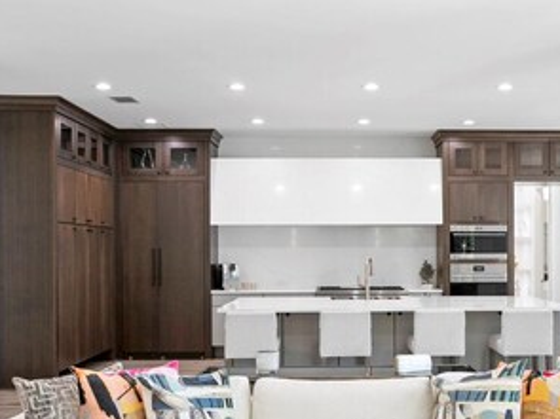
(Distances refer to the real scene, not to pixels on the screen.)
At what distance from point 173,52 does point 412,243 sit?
14.5 feet

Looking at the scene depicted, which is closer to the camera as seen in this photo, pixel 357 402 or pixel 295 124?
pixel 357 402

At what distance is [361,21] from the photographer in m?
4.76

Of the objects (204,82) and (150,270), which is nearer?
(204,82)

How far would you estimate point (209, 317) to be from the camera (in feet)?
28.5

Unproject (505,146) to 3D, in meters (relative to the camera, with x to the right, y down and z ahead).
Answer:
(2.57, -0.72, 8.46)

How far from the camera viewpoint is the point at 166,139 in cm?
891

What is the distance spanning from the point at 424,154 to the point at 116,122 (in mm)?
3521

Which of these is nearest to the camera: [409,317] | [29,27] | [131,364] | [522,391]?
[522,391]

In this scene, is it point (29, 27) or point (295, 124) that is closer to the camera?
point (29, 27)

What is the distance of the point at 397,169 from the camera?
855 cm

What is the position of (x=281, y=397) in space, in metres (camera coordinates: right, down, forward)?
(0.01, 0.82, 3.30)

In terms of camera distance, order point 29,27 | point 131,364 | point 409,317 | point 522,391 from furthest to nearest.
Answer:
point 131,364 > point 409,317 > point 29,27 > point 522,391

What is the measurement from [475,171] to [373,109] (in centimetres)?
172

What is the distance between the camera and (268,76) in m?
6.27

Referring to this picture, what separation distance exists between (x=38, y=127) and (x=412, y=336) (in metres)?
3.86

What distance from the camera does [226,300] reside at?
870 cm

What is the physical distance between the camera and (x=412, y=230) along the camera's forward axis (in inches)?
355

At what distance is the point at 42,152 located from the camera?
7222 mm

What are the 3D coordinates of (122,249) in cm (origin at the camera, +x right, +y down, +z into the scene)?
(-176, 46, 889)

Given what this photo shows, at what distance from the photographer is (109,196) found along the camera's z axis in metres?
8.70

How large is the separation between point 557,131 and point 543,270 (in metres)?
1.83

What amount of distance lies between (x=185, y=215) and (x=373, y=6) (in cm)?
480
